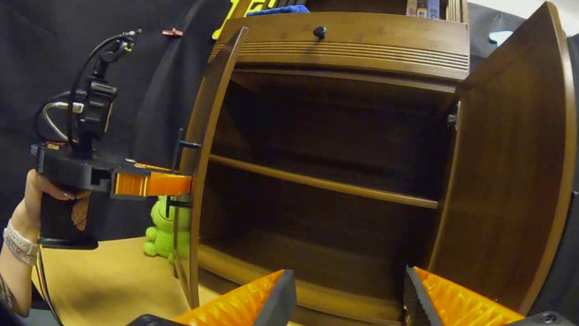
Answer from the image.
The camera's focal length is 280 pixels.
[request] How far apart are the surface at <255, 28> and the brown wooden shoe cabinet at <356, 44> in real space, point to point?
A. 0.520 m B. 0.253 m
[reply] B
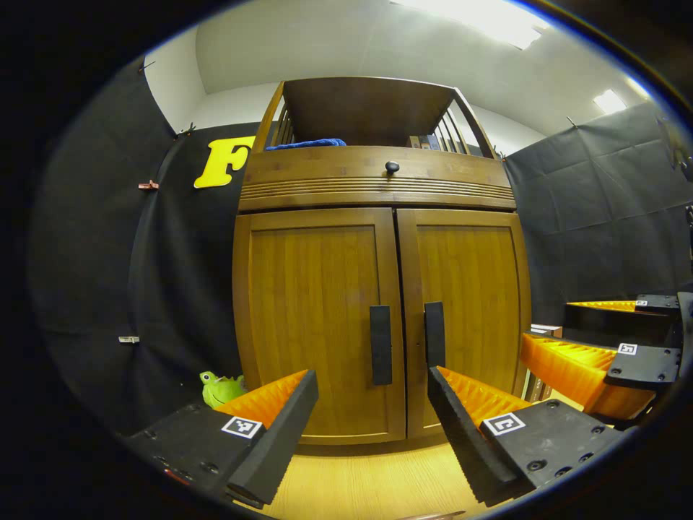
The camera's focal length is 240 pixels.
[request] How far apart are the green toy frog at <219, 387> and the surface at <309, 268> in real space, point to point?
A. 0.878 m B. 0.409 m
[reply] B
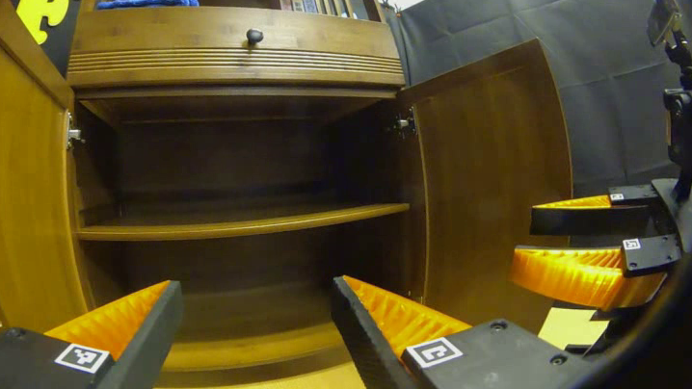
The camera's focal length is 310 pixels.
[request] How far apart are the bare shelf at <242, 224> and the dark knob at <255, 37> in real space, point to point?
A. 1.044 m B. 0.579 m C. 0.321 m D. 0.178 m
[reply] C
